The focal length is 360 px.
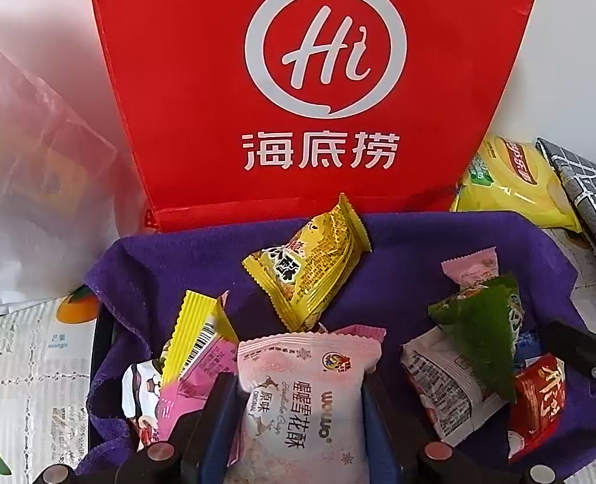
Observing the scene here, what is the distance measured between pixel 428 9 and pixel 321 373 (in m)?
0.178

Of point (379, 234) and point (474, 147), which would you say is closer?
point (474, 147)

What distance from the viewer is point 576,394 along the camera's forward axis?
0.593 ft

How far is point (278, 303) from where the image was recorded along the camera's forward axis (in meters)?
0.232

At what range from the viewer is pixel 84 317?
22.6 centimetres

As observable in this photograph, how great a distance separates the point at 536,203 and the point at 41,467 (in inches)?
17.95

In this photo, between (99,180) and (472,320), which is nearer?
(472,320)

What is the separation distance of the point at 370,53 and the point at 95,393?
0.229m

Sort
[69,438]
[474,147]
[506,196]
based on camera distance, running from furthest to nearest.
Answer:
[506,196], [474,147], [69,438]

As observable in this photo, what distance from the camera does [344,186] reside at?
23.6 cm

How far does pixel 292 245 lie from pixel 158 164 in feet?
0.321

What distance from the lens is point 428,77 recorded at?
0.179 metres

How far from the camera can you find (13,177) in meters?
0.155

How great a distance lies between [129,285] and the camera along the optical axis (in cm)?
21.8

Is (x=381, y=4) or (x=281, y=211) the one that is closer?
(x=381, y=4)

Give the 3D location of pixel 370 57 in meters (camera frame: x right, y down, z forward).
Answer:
(0.037, -0.098, 0.170)

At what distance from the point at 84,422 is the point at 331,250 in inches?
7.56

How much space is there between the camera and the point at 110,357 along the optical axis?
0.180m

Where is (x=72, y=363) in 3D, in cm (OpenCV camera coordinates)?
(-15.6, 7.8, 20.2)

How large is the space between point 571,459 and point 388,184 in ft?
0.716

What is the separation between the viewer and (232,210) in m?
0.240

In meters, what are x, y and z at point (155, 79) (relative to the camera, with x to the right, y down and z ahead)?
(-0.072, -0.086, 0.162)

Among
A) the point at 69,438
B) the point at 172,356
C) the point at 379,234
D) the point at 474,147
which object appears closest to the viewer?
the point at 172,356
